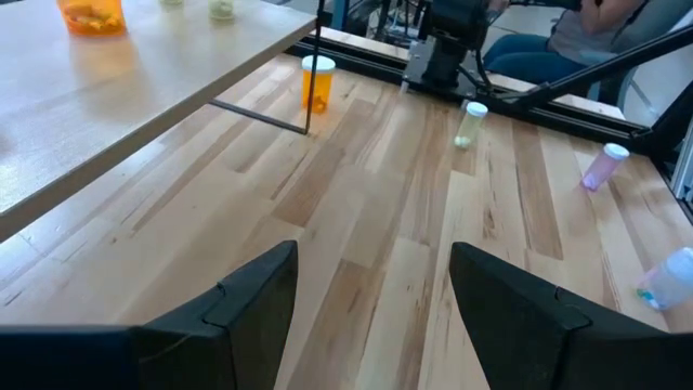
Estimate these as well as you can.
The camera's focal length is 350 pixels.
Input: What move do the gripper fingers need, in their own frame, to reach the wide orange bottle at (94,20)? No need to be exact.
Output: left by 20 cm, up by 9 cm, forward by 19 cm
Input: Fingertips to the yellowish bottle at (470,126): how far? No need to be exact.
Output: 41 cm
